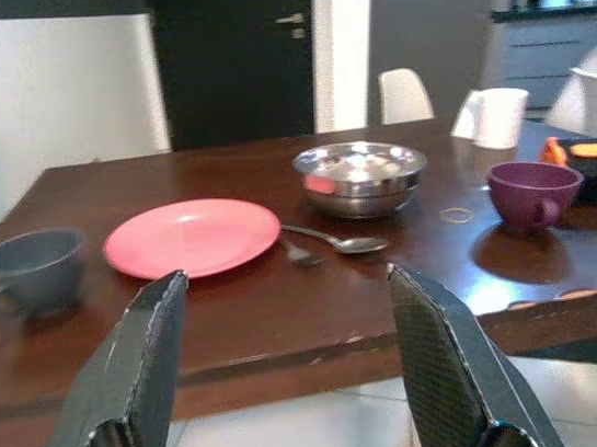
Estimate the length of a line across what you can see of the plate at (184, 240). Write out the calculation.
True size: about 21.2 cm
Opposite edges: (105, 254), (281, 225)
Size in pixels = sqrt((281 - 105)^2 + (254 - 225)^2) = 178 px
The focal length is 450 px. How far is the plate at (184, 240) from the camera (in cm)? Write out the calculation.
Distance = focal length * true size / size in pixels = 450 * 21.2 / 178 = 53.6 cm
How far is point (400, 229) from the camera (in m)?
0.549
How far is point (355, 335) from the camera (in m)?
0.389
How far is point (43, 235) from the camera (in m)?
0.491
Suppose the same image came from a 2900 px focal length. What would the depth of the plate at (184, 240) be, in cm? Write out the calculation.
Distance = focal length * true size / size in pixels = 2900 * 21.2 / 178 = 345.4 cm
